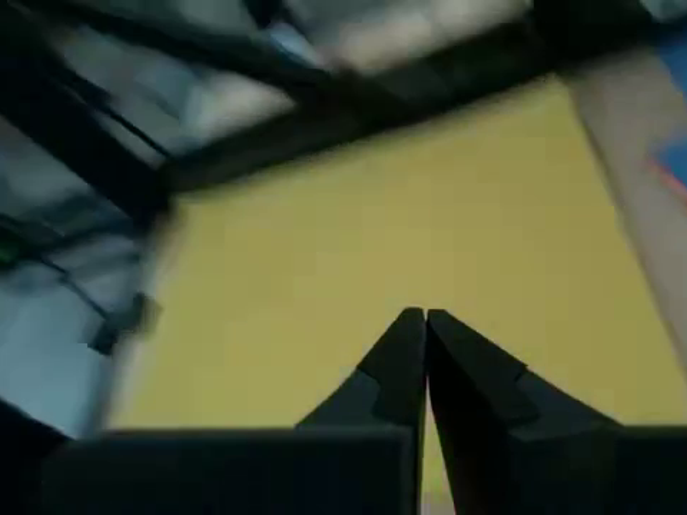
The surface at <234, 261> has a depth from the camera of 33cm.
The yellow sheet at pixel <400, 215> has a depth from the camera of 29cm.
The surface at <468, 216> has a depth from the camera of 26cm.
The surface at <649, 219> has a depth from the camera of 22cm.
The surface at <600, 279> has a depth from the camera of 21cm.
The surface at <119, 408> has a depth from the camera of 30cm.
